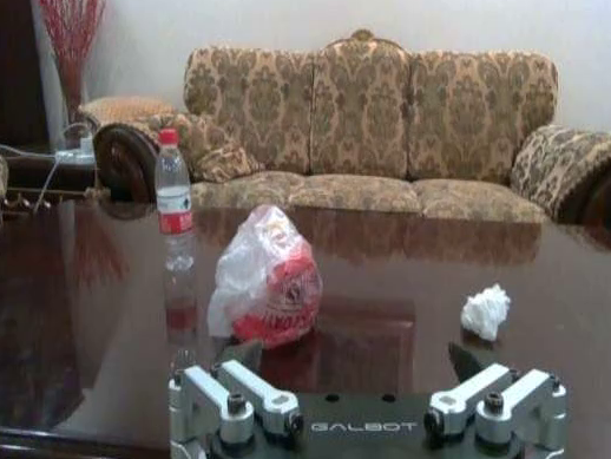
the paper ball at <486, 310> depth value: 0.54 metres.
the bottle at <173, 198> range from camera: 0.75 metres.
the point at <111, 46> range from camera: 2.63 metres.
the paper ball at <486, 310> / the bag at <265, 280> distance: 0.32 metres.
